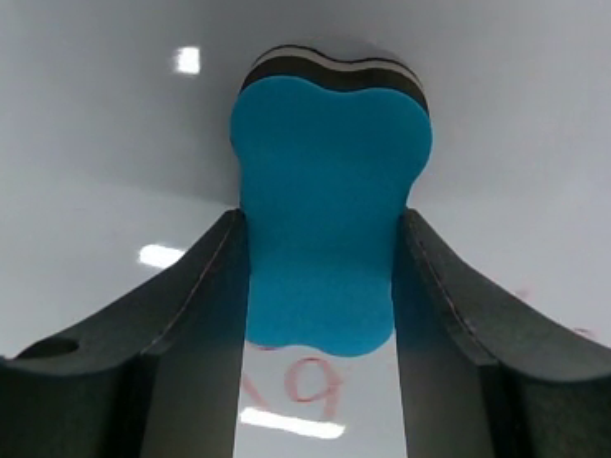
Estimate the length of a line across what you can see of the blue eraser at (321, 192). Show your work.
True size ≈ 7.0 cm
Edges: (298, 345), (341, 62)
Apparent size = √((341 − 298)² + (345 − 62)²) = 286 px
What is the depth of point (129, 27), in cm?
14.3
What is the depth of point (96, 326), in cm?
8.3
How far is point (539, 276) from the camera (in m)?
0.181
